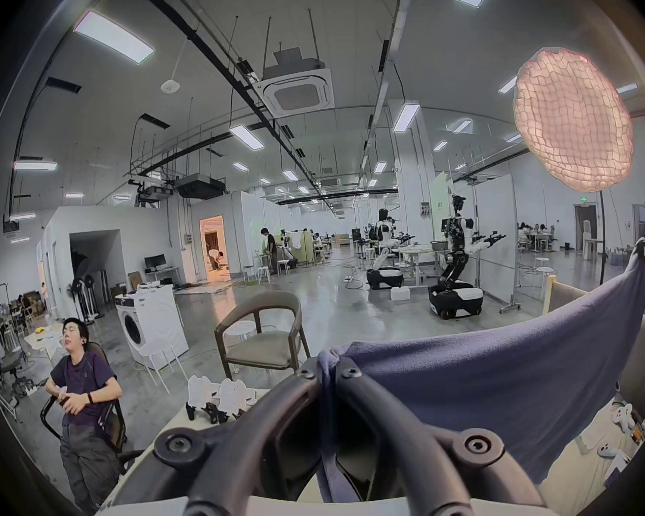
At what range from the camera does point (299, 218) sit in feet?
25.247

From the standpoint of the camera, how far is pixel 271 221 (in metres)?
7.581

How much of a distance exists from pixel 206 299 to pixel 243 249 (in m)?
2.422

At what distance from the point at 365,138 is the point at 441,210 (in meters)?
4.248

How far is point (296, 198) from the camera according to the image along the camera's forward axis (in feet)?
24.707

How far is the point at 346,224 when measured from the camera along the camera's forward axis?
7399mm

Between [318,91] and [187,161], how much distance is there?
545.5 centimetres

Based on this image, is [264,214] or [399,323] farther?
[264,214]

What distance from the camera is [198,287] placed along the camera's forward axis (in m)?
6.023

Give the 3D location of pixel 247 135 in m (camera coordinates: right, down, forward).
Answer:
(-1.547, -2.518, 3.668)

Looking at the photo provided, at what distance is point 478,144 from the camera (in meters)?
5.607

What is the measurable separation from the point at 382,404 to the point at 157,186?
786.9cm

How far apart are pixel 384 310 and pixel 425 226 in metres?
3.440

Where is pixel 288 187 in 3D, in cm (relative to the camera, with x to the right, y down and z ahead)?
(-129.0, -269.9, 769.4)

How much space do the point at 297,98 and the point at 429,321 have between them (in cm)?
362.5

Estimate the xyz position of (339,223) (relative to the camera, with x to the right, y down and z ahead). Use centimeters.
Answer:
(61.8, -125.6, 743.3)

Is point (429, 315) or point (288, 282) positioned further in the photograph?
point (288, 282)

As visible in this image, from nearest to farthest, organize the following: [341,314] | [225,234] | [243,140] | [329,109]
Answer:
[341,314], [243,140], [329,109], [225,234]

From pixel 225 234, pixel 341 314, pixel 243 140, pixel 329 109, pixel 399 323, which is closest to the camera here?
pixel 399 323

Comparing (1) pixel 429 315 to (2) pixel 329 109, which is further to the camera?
(2) pixel 329 109

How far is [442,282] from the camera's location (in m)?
2.409

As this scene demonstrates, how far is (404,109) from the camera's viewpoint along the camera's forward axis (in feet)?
10.140

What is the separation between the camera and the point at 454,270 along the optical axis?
2308mm
